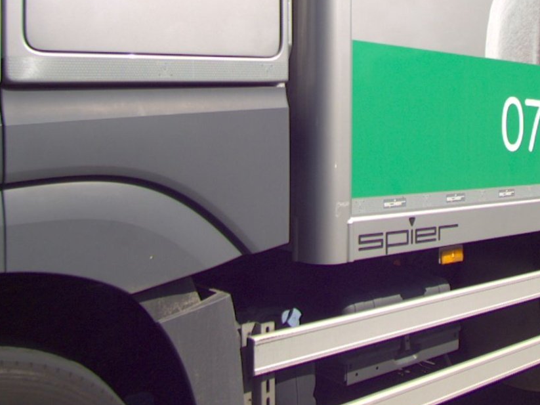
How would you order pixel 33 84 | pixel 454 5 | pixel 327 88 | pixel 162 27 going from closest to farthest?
pixel 33 84
pixel 162 27
pixel 327 88
pixel 454 5

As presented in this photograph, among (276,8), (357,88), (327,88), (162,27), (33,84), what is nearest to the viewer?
(33,84)

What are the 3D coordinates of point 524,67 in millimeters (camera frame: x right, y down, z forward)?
(1028, -520, 2548)

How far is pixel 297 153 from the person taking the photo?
2.17m

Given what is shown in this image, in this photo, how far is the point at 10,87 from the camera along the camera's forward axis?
1473 millimetres

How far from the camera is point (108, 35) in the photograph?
5.58 ft

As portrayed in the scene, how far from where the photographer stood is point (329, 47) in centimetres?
203

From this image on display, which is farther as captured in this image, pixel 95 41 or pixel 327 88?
pixel 327 88

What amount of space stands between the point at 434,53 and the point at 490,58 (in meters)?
0.43

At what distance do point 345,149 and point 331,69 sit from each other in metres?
0.31

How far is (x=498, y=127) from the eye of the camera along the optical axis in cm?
247

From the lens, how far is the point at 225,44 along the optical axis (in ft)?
6.40

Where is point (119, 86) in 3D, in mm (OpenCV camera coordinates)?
(-391, -289, 1692)

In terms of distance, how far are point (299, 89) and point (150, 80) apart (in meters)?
0.60

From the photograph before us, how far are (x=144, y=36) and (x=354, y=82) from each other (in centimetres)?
61

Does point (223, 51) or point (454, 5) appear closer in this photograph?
point (223, 51)

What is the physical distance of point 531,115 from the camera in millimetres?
2564

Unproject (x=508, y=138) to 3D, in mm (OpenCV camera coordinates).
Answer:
(939, -242, 2510)

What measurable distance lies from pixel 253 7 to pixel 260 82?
33 cm

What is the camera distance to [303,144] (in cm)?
216

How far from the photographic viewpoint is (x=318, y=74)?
2.00 m

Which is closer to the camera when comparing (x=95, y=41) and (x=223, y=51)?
(x=95, y=41)

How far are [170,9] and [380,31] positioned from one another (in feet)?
2.04
